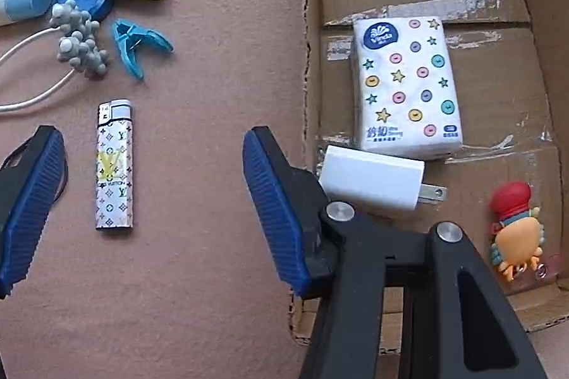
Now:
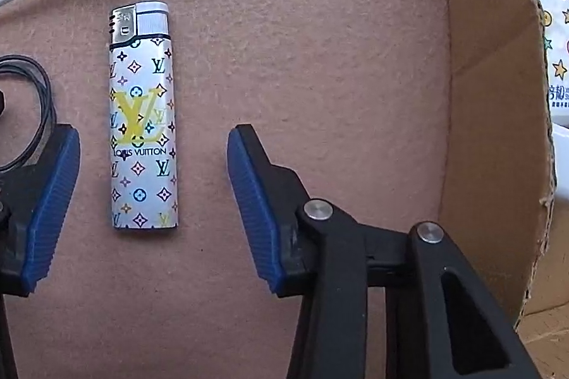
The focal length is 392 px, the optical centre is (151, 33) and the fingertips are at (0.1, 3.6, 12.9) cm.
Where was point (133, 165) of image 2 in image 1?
[106, 191]
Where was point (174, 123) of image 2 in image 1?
[131, 168]
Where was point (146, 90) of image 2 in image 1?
[115, 149]
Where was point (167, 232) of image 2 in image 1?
[128, 232]
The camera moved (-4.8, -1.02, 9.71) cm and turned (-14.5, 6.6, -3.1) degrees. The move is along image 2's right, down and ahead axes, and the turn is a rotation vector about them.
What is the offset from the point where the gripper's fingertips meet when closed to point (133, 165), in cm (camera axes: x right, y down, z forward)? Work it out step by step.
In image 1: (106, 191)
Lens distortion: too large to triangulate
Estimated depth ≈ 12.4 cm
Right of the camera ≈ -0.6 cm
Down from the camera ≈ 4.4 cm
From the fingertips = (right, down, depth) - fingertips = (-0.6, 4.4, 12.4) - (0.1, 3.6, 12.9) = (-0.7, 0.8, -0.5) cm
Between the fingers? yes
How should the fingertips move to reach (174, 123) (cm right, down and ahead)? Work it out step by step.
In image 1: (131, 168)
Lens distortion: small
Without the rotation = (131, 168) rotated by (14.5, -6.6, 3.1) degrees = (83, 62)
Parallax in x = 83 - 174 = -91 px
Pixels from centre = 83 - 151 = -68 px
Depth = (focal length × move right - pixels from centre × move ahead) / parallax = (392 × (-4.8) - (-68) × 9.71) / (-91) = (-1881.6 - (-660.28)) / (-91) = -1221.32 / (-91) = 13.4 cm
Right of the camera = (x - centre x) × depth / focal length = (174 - 151) × 13.4 / 392 = 0.8 cm
Down from the camera = (y - centre y) × depth / focal length = (123 - 33) × 13.4 / 392 = 3.1 cm
From the fingertips = (right, down, depth) - fingertips = (0.8, 3.1, 13.4) - (0.1, 3.6, 12.9) = (0.7, -0.5, 0.5) cm
Between the fingers? maybe
